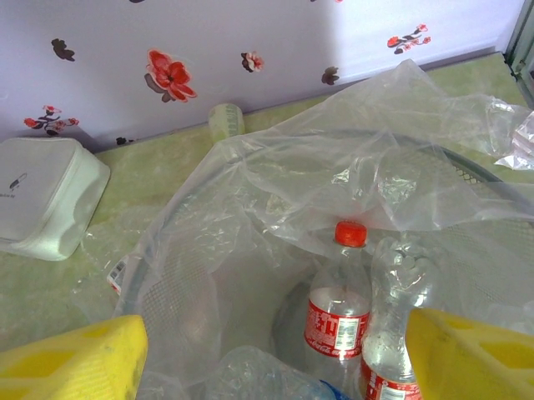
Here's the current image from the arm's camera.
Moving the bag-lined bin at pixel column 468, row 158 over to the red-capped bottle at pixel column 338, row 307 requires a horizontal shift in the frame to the left.
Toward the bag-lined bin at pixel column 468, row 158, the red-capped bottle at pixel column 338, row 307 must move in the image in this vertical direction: up.
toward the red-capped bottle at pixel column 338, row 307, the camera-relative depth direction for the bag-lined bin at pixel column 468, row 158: farther
